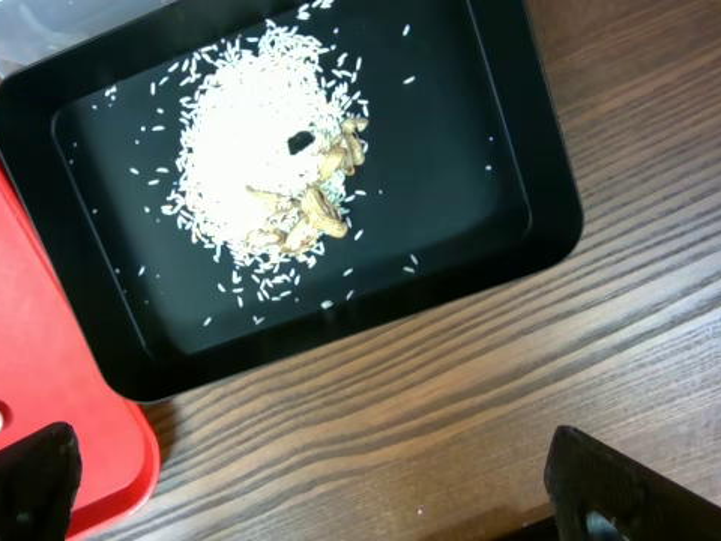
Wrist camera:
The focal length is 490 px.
Length of the straight line joining the surface at (x=96, y=256) and the surface at (x=320, y=329)? Measure in cm. Leave out the unit.
14.1
How far is the surface at (x=209, y=21) located from the surface at (x=254, y=432)? Measure in cm. Leave out the unit.
24.3
depth of the surface at (x=209, y=21)
Measure in cm. Leave out the unit.
24.8
Along the viewing direction, how far away is the surface at (x=320, y=329)? Measure in cm. Leave out the unit.
28.8
Could you estimate how far the surface at (x=138, y=215) is from the camera? Measure in cm. Leave out the unit.
27.8
What's the distance to the surface at (x=96, y=256) from the camera position? Measure in cm. Leave out the unit.
27.7
